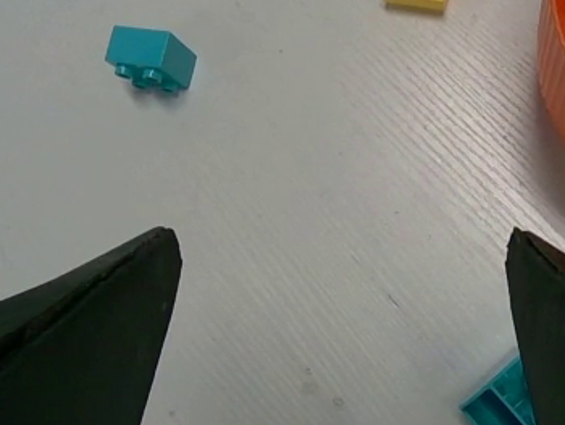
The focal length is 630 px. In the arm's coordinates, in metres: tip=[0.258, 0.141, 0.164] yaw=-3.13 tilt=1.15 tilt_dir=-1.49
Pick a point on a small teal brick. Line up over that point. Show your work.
Small teal brick: at (150, 58)
Spot straight below the gripper: (405, 291)
Offset right in the image ≈ -0.120 m
Offset up in the image ≈ 0.110 m
Image right, in the arm's axes = (cos(yaw), sin(yaw)) = (cos(-3.13), sin(-3.13)) = (-1.000, -0.012)
Image up, in the arm's axes = (-sin(yaw), cos(yaw)) = (0.012, -1.000)
Move = offset right × image right + offset up × image up = -0.120 × (-1.000, -0.012) + 0.110 × (0.012, -1.000) = (0.121, -0.109) m
Goal = tip + move = (0.258, 0.141) + (0.121, -0.109) = (0.379, 0.032) m
Length of the move = √(0.121² + (-0.109)²) = 0.163 m
Already lined up (within 0.02 m)? 0.163 ≥ 0.02, so no
